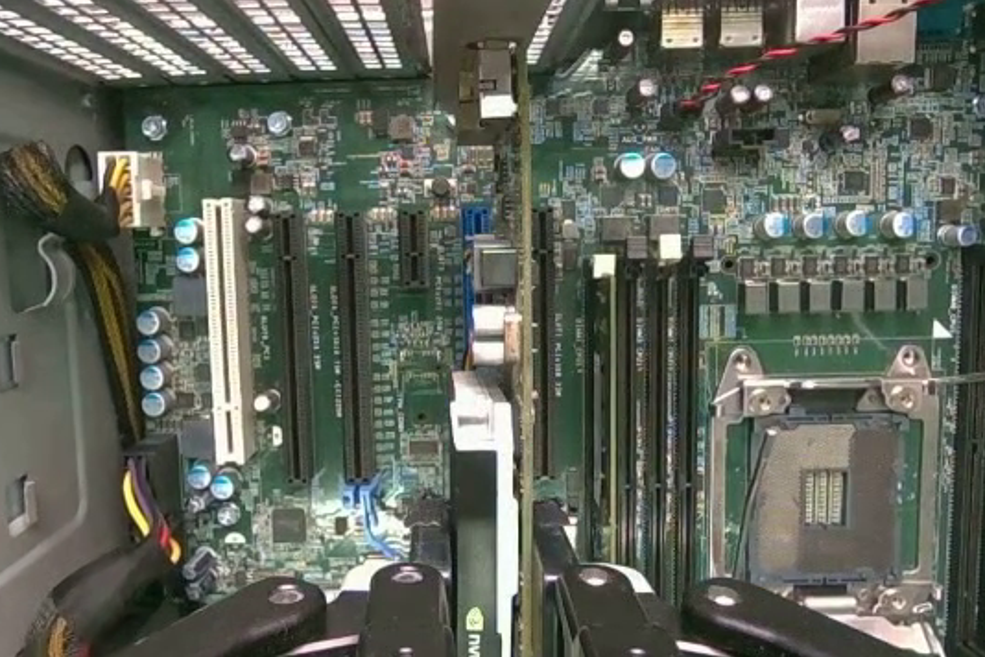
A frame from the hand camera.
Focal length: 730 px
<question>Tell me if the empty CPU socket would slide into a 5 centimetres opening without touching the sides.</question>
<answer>no</answer>
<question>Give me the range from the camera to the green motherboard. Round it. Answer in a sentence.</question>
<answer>The range from the camera to the green motherboard is 24 centimetres.</answer>
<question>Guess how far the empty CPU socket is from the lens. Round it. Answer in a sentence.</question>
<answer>From the viewpoint of this photo, the empty CPU socket is 25 centimetres away.</answer>
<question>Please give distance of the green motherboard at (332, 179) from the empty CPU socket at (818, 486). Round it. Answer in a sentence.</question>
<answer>The straight-line distance between the green motherboard and the empty CPU socket is 19 centimetres.</answer>
